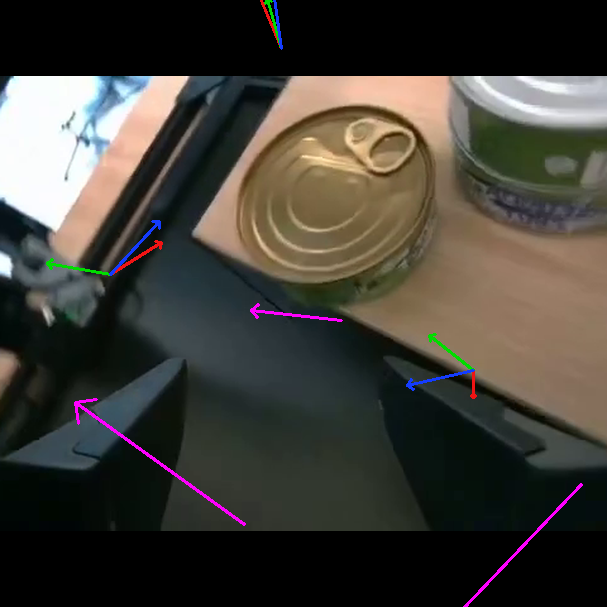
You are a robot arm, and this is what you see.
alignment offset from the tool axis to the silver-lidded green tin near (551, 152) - Right: 8 centimetres / up: 6 centimetres.
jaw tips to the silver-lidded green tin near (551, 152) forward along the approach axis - 3 centimetres.
